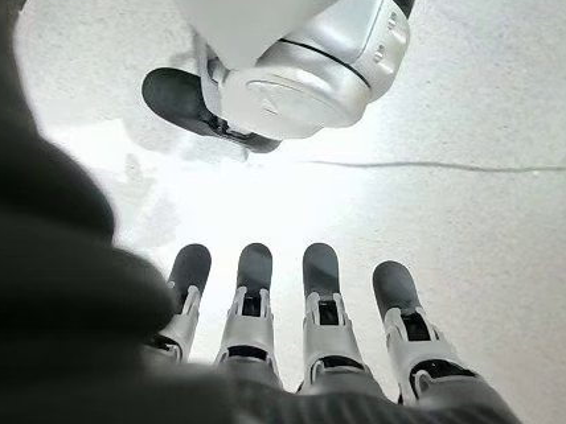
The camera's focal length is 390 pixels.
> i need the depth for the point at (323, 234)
~58cm
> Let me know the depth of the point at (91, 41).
~50cm
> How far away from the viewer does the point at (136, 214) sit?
~53cm
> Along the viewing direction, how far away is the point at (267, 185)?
~56cm
